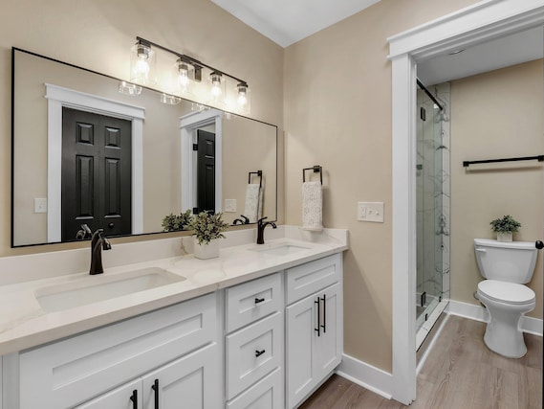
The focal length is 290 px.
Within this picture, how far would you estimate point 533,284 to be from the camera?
2.49 m

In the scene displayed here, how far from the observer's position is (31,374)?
0.76 m

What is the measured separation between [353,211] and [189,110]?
1202 mm

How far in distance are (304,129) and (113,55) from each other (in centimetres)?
129

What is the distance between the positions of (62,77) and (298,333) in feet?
5.40

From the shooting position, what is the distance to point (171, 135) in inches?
63.9

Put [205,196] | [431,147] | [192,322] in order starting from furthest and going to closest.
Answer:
[431,147] → [205,196] → [192,322]

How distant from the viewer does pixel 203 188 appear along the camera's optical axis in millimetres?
1786

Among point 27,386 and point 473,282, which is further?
point 473,282

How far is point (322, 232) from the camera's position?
2.07 metres

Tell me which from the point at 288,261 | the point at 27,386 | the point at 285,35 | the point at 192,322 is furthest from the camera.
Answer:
the point at 285,35

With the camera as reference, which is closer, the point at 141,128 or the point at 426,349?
the point at 141,128

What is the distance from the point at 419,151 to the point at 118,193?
213 centimetres

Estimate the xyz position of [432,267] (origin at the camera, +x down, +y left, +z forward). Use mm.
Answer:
(607, -1546, 2784)

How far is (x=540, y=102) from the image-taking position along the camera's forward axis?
2463 mm

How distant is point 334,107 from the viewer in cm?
202

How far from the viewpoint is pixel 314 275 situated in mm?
1710

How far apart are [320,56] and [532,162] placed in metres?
2.05

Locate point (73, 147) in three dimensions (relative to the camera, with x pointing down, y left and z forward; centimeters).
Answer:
(-25, 87, 129)

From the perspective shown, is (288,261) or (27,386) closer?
(27,386)

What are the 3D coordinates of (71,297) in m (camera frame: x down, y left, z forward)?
(0.36, 0.79, 1.15)

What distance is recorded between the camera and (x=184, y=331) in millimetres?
1072

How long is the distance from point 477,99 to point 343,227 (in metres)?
2.02
